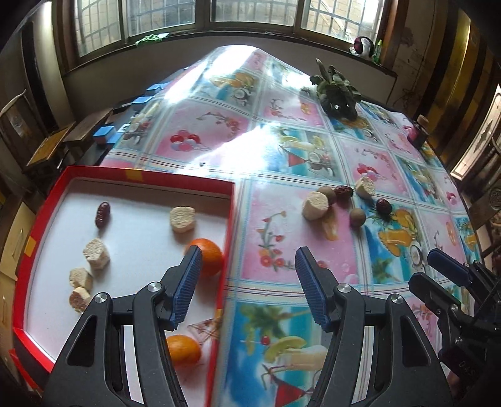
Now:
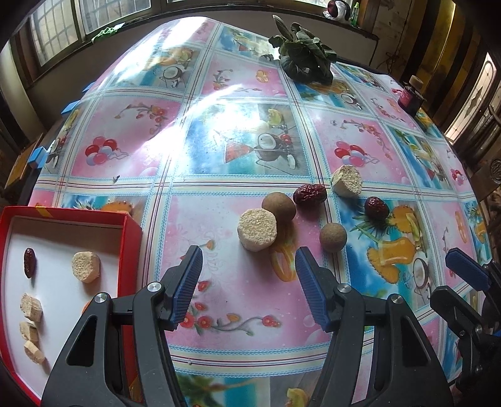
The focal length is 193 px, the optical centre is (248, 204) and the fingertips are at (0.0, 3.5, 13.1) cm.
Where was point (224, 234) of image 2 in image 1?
[292, 208]
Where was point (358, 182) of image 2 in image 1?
[372, 189]
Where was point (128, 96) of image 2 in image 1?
[208, 105]
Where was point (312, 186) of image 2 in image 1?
[344, 186]
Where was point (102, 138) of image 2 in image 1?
[186, 132]
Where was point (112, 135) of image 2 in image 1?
[195, 132]
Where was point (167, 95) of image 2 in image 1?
[238, 111]
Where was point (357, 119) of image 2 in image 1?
[373, 149]
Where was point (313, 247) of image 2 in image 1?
[345, 223]
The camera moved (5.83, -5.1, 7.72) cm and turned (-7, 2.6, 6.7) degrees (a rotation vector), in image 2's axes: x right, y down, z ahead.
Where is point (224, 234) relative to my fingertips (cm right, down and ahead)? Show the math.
Match in image 1: (292, 208)
Lens distortion: small
With the camera's turn undone = (292, 208) rotated by (7, -2.6, -6.7) degrees = (282, 180)
Parallax in x = 282 − 224 = 58 px
Pixels from centre = 282 − 248 = 34 px
Depth = (focal length × move right − pixels from centre × move ahead) / parallax = (193 × 5.83 − 34 × 7.72) / 58 = (1125.19 − 262.48) / 58 = 862.71 / 58 = 14.9 cm
Right of the camera = (x − centre x) × depth / focal length = (224 − 248) × 14.9 / 193 = -1.9 cm
Down from the camera = (y − centre y) × depth / focal length = (234 − 204) × 14.9 / 193 = 2.3 cm
Offset = (right, down, depth) − fingertips = (-1.9, 2.3, 14.9) − (0.0, 3.5, 13.1) = (-1.9, -1.2, 1.8) cm
Is that point where the fingertips would close? no
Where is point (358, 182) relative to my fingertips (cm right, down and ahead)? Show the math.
Match in image 1: (372, 189)
Lens distortion: too large to triangulate
Depth by eye ≈ 16.0 cm
Right of the camera ≈ 10.4 cm
Down from the camera ≈ -2.1 cm
Offset = (right, down, depth) − fingertips = (10.4, -2.1, 16.0) − (0.0, 3.5, 13.1) = (10.4, -5.6, 2.9) cm
Is that point where the fingertips would close? no
